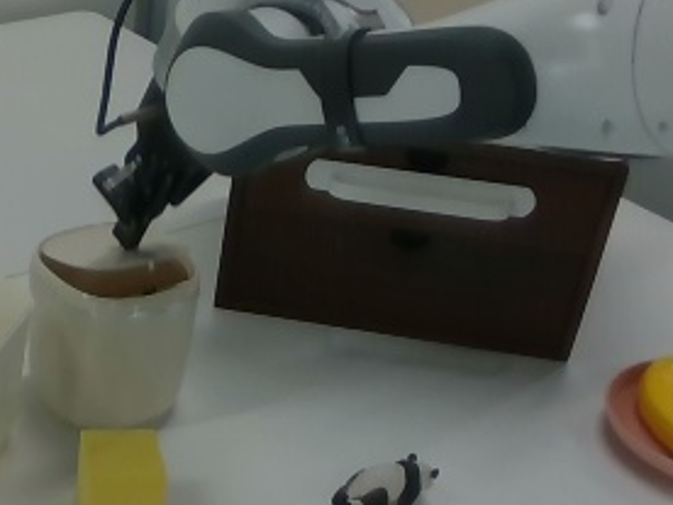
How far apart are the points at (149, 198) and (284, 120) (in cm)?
29.4
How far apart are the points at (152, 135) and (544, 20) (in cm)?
38.2
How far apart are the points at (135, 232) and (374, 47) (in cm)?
41.0
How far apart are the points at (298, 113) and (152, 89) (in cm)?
24.4
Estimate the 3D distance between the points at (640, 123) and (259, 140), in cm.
22.5
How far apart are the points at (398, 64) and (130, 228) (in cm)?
41.9
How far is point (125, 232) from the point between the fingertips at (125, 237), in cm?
2.4
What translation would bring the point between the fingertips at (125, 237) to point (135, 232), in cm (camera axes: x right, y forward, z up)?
0.8, -2.3, 0.2
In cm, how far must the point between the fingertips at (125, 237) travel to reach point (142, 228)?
2.5
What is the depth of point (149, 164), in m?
1.12
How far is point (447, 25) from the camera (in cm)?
79.9
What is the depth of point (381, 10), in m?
0.95
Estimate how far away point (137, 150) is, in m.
1.11
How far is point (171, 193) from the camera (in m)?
1.17
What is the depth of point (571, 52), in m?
0.76
